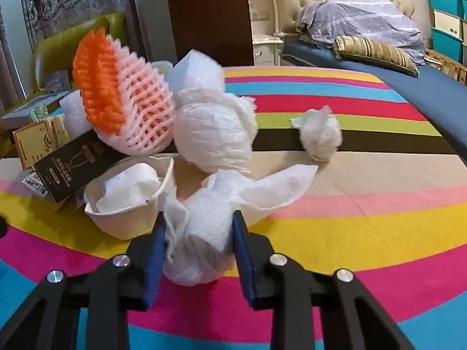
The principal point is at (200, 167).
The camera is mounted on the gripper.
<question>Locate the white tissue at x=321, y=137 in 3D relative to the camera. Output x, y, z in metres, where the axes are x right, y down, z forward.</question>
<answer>(0.105, -0.022, 0.175)</answer>
